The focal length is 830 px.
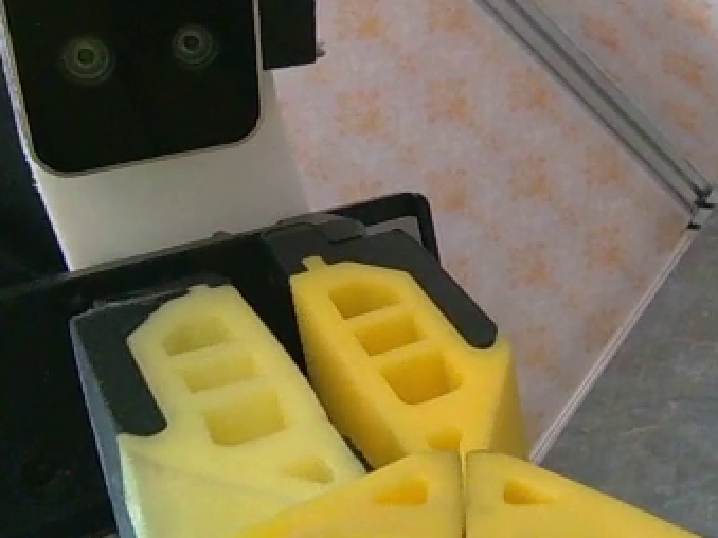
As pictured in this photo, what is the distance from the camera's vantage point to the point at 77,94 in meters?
0.147

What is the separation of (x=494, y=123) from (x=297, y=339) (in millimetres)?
733

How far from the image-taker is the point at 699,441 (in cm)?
65.4

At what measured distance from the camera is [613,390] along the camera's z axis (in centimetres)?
79.1

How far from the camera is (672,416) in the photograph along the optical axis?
0.699 meters

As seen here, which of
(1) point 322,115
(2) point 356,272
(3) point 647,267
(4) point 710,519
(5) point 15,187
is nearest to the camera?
(2) point 356,272

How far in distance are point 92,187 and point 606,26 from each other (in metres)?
0.700

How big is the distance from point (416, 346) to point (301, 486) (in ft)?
0.110

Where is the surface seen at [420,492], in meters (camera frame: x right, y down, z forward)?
(0.006, 0.022, 0.084)

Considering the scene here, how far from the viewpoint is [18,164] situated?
0.222 metres

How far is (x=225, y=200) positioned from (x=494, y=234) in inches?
28.57

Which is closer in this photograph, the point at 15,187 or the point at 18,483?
the point at 18,483

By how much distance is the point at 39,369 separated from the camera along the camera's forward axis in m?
0.155

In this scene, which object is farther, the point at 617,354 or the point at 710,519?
the point at 617,354

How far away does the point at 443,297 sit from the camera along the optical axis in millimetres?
144

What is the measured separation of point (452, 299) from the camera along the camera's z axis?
0.470ft

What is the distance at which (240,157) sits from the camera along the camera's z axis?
0.552ft

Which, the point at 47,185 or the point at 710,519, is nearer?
the point at 47,185

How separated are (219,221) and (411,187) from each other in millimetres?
685

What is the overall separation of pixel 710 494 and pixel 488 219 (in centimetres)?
36.5

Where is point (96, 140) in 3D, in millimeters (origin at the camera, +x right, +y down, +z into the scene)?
(-46, -23, 153)

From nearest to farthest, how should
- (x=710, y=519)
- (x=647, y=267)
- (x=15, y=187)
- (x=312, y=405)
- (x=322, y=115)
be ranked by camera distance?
(x=312, y=405)
(x=15, y=187)
(x=710, y=519)
(x=322, y=115)
(x=647, y=267)

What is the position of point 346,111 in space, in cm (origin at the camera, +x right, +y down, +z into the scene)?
(-1.2, -15.7, 82.2)
